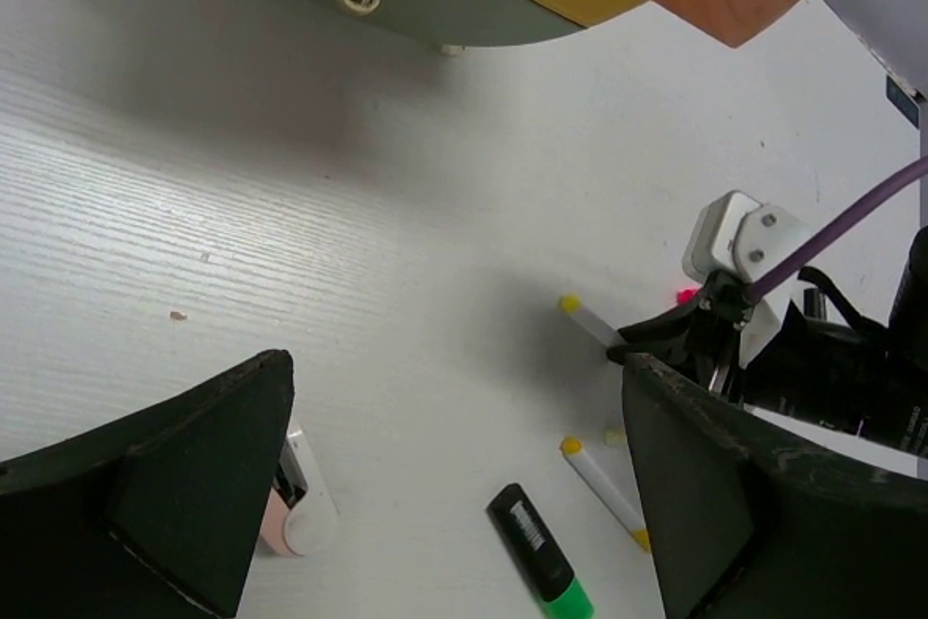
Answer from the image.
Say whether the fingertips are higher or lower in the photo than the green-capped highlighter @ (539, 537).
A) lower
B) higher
B) higher
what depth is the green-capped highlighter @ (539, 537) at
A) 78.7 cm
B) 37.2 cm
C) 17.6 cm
B) 37.2 cm
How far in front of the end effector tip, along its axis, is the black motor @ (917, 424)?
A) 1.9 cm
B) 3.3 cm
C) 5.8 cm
C) 5.8 cm
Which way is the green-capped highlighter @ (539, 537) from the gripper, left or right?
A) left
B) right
B) right
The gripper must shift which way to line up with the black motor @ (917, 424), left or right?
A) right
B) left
A) right
